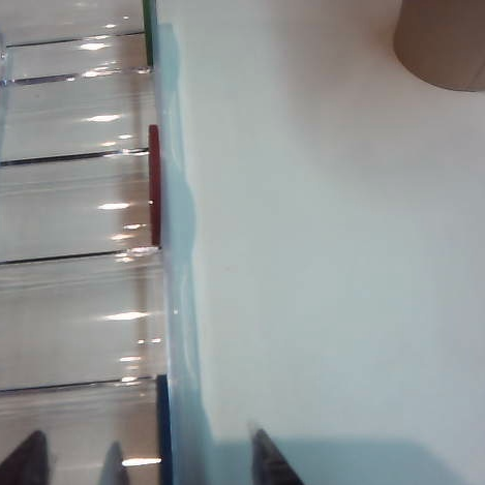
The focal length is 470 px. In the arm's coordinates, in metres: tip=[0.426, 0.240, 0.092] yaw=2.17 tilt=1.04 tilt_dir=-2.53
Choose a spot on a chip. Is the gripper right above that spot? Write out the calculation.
Chip: at (164, 435)
Where the gripper would land: (165, 450)
Offset right in the picture ~ -0.001 m
Offset up in the picture ~ 0.004 m
Picture right, in the arm's axes = (cos(yaw), sin(yaw)) = (cos(2.17), sin(2.17)) = (-0.564, 0.826)
Picture up, in the arm's axes = (-sin(yaw), cos(yaw)) = (-0.826, -0.564)
Move = offset right * picture right + offset up * picture up = -0.001 * (-0.564, 0.826) + 0.004 * (-0.826, -0.564) = (-0.003, -0.003) m
Goal = tip + move = (0.426, 0.240) + (-0.003, -0.003) = (0.423, 0.237) m
Distance to move = sqrt((-0.003)**2 + (-0.003)**2) = 0.004 m
Lined up (within 0.02 m)? 0.004 < 0.02, so yes
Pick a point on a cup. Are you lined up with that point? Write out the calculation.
Cup: at (457, 42)
Where the gripper would land: (165, 450)
Offset right in the picture ~ 0.105 m
Offset up in the picture ~ 0.144 m
Picture right, in the arm's axes = (cos(yaw), sin(yaw)) = (cos(2.17), sin(2.17)) = (-0.564, 0.826)
Picture up, in the arm's axes = (-sin(yaw), cos(yaw)) = (-0.826, -0.564)
Move = offset right * picture right + offset up * picture up = 0.105 * (-0.564, 0.826) + 0.144 * (-0.826, -0.564) = (-0.178, 0.006) m
Goal = tip + move = (0.426, 0.240) + (-0.178, 0.006) = (0.248, 0.246) m
Distance to move = sqrt((-0.178)**2 + 0.006**2) = 0.178 m
Lined up (within 0.02 m)? 0.178 >= 0.02, so no
